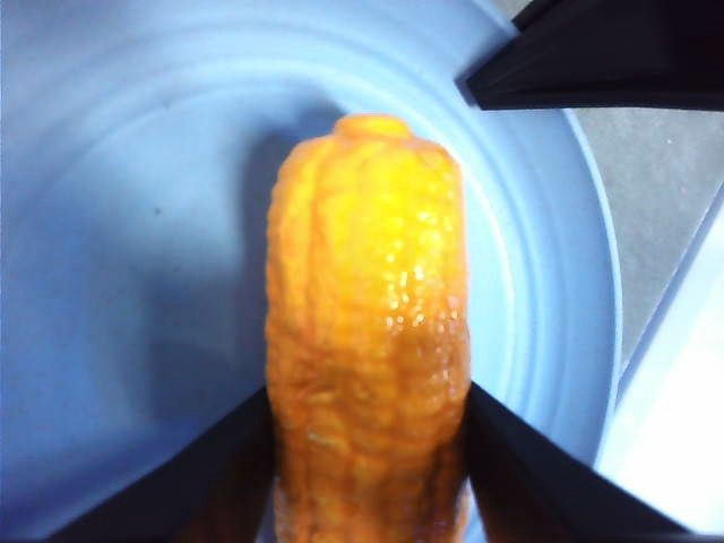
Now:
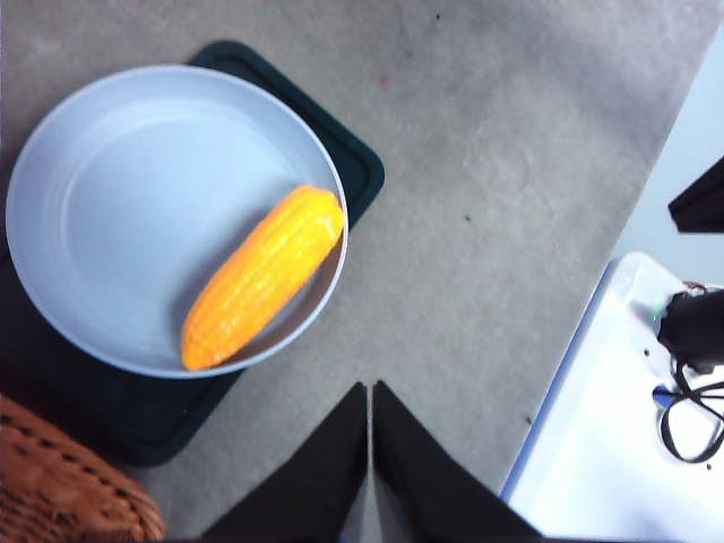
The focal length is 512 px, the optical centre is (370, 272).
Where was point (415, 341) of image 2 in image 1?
hidden
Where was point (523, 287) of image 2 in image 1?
[622, 195]
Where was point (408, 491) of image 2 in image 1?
on the gripper
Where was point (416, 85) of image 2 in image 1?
out of view
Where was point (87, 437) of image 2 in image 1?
out of view
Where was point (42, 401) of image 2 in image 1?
out of view
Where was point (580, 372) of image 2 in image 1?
[683, 320]
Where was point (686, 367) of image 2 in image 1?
out of view
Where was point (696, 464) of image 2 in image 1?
out of view
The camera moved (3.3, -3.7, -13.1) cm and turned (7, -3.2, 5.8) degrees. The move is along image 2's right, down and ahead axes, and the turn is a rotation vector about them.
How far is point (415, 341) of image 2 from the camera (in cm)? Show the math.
Same point in image 1: hidden, so can't triangulate
Estimated depth ≈ 38.7 cm
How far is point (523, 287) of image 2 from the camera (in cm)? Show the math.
Same point in image 1: (622, 195)
Lens distortion: small
With the camera's turn undone = (622, 195) rotated by (-7, 3.2, -5.8) degrees = (649, 230)
Parallax in x = 649 − 523 = 126 px
Pixels from centre = 649 − 370 = 279 px
Depth = (focal length × move right − pixels from centre × move ahead) / parallax = (512 × 3.3 − 279 × (-13.1)) / 126 = (1689.6 − (-3654.9)) / 126 = 5344.5 / 126 = 42.4 cm
